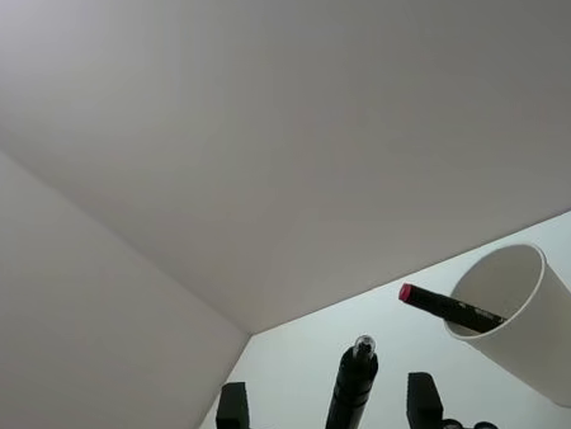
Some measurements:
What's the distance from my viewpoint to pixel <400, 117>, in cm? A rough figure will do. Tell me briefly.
Looking through the camera, pixel <400, 117> is about 53 cm away.
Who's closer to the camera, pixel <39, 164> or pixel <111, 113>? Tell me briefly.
Weighing pixel <39, 164> against pixel <111, 113> for camera distance, the nearer is pixel <111, 113>.
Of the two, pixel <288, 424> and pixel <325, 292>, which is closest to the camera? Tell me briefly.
Weighing pixel <288, 424> against pixel <325, 292> for camera distance, the nearer is pixel <288, 424>.
